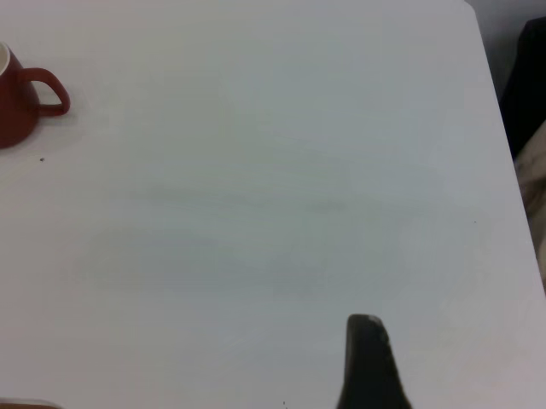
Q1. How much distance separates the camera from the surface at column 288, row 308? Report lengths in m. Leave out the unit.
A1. 0.450

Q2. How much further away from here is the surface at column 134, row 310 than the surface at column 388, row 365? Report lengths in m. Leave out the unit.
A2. 0.341

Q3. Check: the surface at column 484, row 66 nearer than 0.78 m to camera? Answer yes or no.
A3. Yes

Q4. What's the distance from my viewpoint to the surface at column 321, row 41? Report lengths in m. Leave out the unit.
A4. 0.621

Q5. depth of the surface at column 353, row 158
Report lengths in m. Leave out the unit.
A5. 0.537

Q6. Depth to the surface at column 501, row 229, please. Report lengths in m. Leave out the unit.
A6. 0.505

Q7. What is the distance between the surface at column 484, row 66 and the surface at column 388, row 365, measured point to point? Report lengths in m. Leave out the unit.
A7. 0.602

